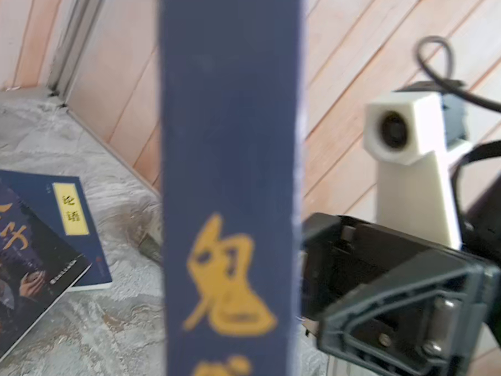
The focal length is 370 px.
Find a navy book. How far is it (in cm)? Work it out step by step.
Position in the image: (52, 194)
Opposite edges: (35, 174), (109, 285)
Apparent size = √((109 − 35)² + (285 − 174)²) = 133 px
Real size ≈ 18.7 cm
Depth = focal length × real size ÷ apparent size = 370 × 18.7 ÷ 133 = 52.0 cm
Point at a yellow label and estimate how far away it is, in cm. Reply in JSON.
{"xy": [75, 222], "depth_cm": 51.2}
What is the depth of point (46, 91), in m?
0.692
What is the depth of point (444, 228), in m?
0.203
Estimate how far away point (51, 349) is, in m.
0.395
